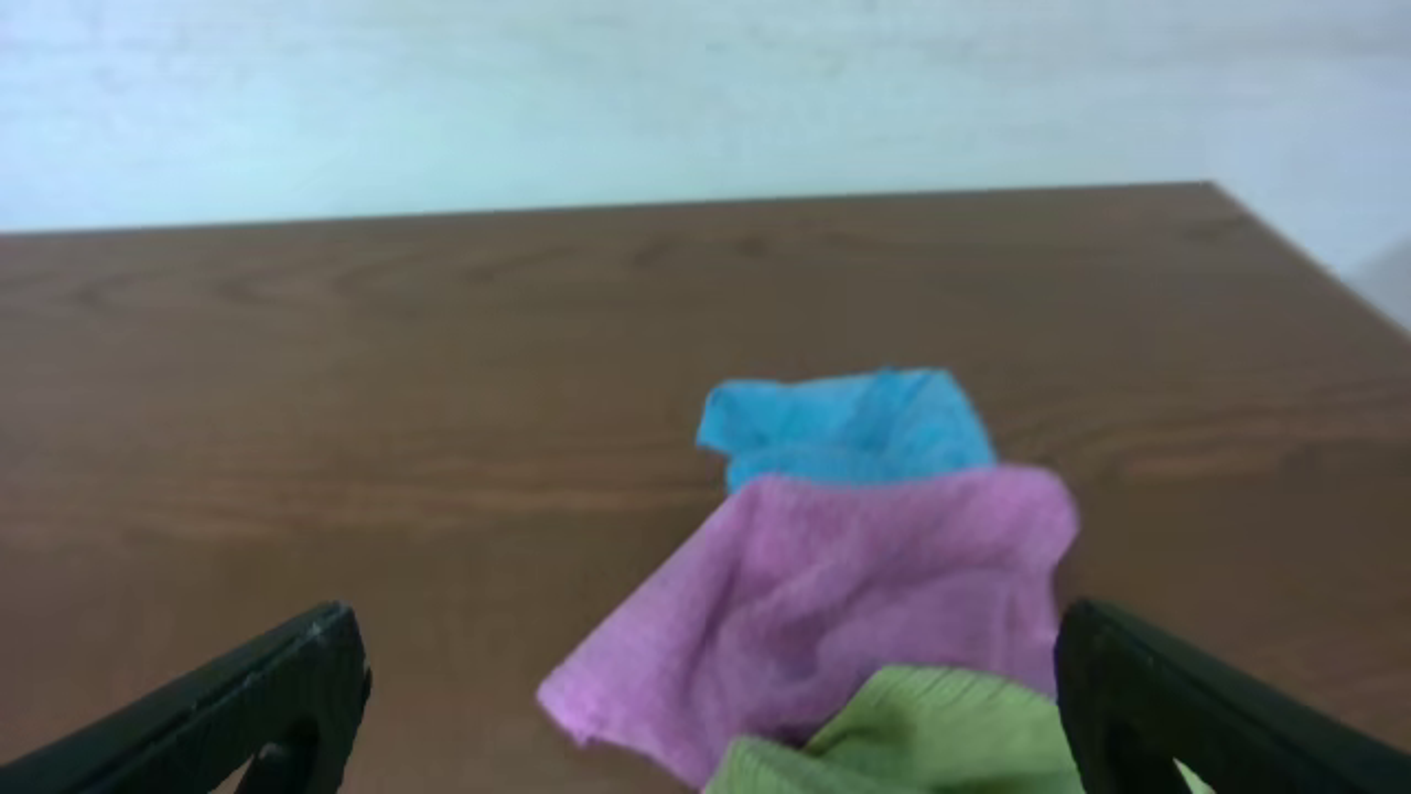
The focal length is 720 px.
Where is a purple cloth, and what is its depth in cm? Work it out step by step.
Location: (830, 583)
Edge pixels: (543, 682), (1069, 540)
Apparent span = sqrt((1069 - 543)**2 + (682 - 540)**2) = 545 px
True span ~ 25.2 cm
Depth = focal length * true span / apparent span = 720 * 25.2 / 545 = 33.3 cm
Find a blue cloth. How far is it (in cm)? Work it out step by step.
Location: (874, 428)
Edge pixels: (697, 440), (978, 419)
Apparent span = sqrt((978 - 697)**2 + (440 - 419)**2) = 282 px
True span ~ 16.4 cm
Depth = focal length * true span / apparent span = 720 * 16.4 / 282 = 41.9 cm
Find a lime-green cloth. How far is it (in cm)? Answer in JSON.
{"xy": [942, 728], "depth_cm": 26.4}
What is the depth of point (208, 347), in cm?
51.6
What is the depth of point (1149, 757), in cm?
8.1
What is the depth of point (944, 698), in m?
0.266
